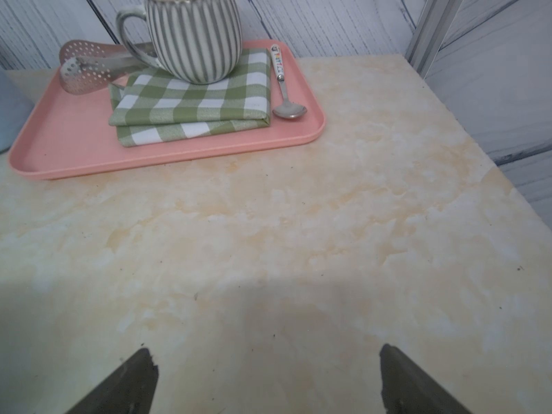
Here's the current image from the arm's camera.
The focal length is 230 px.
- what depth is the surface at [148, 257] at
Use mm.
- 173 mm
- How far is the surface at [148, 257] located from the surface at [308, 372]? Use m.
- 0.136 m
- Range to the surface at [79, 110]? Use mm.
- 266 mm
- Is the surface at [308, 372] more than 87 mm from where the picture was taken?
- yes
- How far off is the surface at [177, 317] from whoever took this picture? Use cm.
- 14.9 cm
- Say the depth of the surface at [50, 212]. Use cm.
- 19.3 cm
